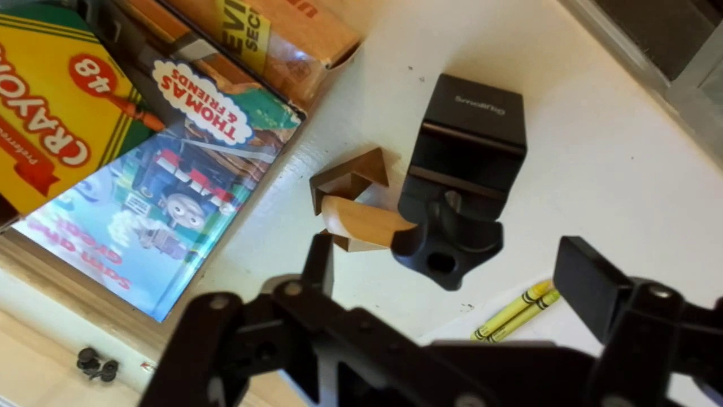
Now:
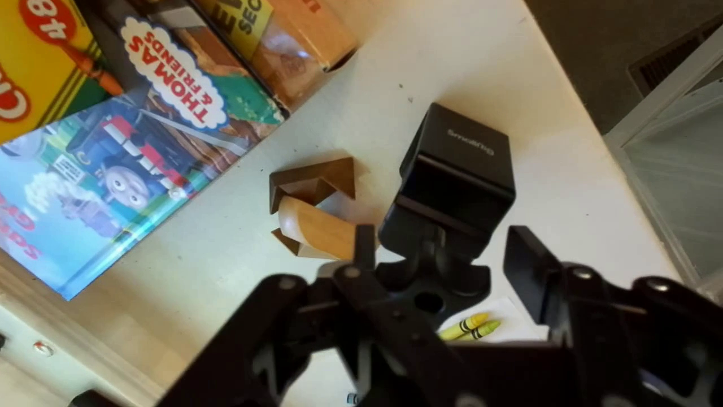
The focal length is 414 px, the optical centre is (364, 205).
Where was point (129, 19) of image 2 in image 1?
[156, 62]
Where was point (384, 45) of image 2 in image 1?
[386, 32]
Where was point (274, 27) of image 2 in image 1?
[275, 39]
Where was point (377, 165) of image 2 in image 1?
[403, 150]
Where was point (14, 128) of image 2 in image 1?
[79, 172]
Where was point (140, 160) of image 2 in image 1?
[191, 185]
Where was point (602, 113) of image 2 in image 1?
[668, 57]
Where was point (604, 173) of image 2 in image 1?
[639, 109]
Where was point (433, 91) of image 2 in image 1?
[440, 64]
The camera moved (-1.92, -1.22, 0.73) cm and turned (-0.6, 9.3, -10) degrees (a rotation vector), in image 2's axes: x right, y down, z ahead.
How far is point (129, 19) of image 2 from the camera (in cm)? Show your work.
Match in image 1: (156, 62)
Lens distortion: small
Corrected for the turn = (156, 62) rotated by (0.6, -9.3, 10) degrees = (96, -1)
Disparity in x = 96 - 129 = -33 px
Pixels from centre = 96 - 364 = -268 px
Depth = (focal length * move right - pixels from centre * move ahead) / disparity = (414 * (-1.92) - (-268) * 0.73) / (-33) = (-794.88 - (-195.64)) / (-33) = -599.24 / (-33) = 18.2 cm
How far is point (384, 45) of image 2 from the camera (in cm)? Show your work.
Match in image 1: (386, 32)
Lens distortion: small
Corrected for the turn = (386, 32) rotated by (0.6, -9.3, 10) degrees = (349, 28)
Disparity in x = 349 - 384 = -35 px
Pixels from centre = 349 - 364 = -15 px
Depth = (focal length * move right - pixels from centre * move ahead) / disparity = (414 * (-1.92) - (-15) * 0.73) / (-35) = (-794.88 - (-10.95)) / (-35) = -783.93 / (-35) = 22.4 cm
